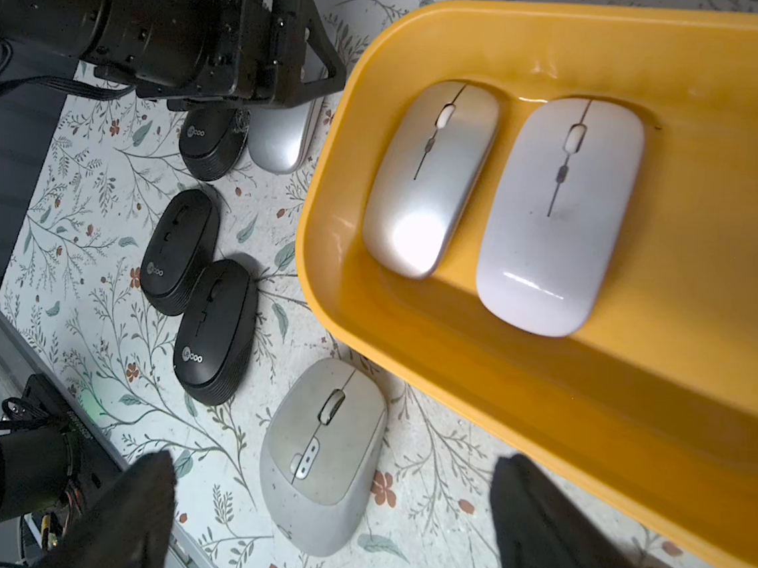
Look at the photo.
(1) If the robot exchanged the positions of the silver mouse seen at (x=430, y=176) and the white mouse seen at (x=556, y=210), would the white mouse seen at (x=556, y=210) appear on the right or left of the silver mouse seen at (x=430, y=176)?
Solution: left
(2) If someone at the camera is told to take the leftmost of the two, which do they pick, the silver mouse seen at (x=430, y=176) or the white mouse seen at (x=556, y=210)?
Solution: the silver mouse
